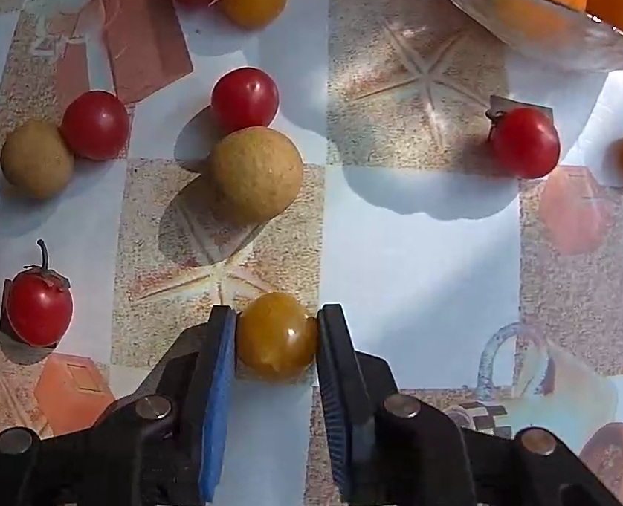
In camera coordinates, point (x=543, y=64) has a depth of 138 mm.
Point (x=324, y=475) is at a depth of 128 mm.
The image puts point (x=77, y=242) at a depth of 133 mm.
